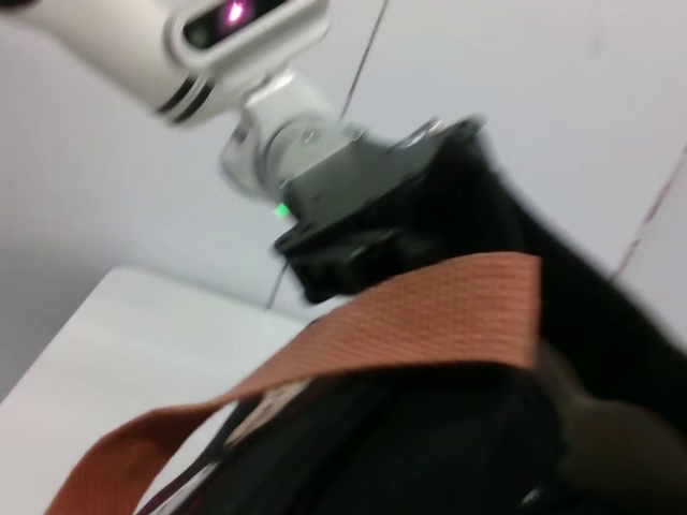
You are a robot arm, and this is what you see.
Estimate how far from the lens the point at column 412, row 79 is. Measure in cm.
Roughly 70.0 cm.
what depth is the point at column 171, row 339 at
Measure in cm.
Roughly 64.4 cm.
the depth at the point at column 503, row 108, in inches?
Roughly 28.4 in.
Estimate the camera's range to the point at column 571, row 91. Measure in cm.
Roughly 71.9 cm.
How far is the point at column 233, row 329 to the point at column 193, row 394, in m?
Roughly 0.134 m.
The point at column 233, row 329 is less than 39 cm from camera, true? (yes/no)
No.
